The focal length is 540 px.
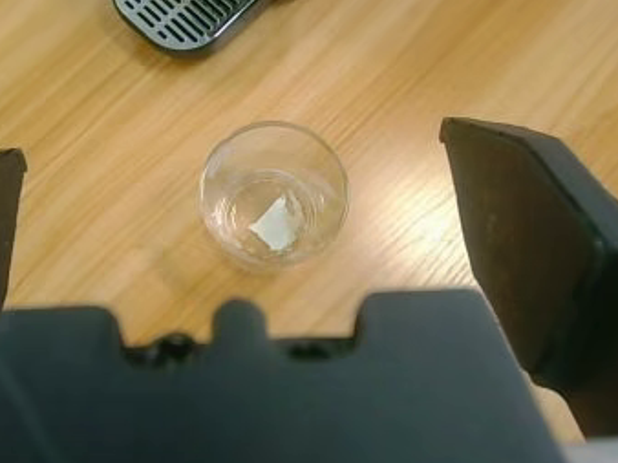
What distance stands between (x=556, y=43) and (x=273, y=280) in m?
0.248

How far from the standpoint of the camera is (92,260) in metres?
0.323

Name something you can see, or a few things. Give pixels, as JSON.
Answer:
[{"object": "empty clear glass tumbler", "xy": [275, 196]}]

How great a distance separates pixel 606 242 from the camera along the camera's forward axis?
0.079 meters

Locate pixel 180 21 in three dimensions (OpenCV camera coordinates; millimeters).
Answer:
(-81, -133, 327)

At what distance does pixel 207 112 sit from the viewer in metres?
0.346

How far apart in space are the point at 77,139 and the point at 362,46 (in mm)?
200

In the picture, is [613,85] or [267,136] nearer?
[267,136]

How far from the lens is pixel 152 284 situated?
0.325 m

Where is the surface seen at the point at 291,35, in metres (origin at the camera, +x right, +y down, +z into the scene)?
(-0.011, -0.133, 0.361)

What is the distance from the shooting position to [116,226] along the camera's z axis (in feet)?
1.075

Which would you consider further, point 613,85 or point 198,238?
point 613,85

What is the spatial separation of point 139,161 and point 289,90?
109 millimetres

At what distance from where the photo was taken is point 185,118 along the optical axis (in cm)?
34.4

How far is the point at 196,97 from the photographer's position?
34.7cm

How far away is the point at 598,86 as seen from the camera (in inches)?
14.92

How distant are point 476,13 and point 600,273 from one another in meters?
0.343

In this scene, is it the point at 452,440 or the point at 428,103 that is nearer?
the point at 452,440
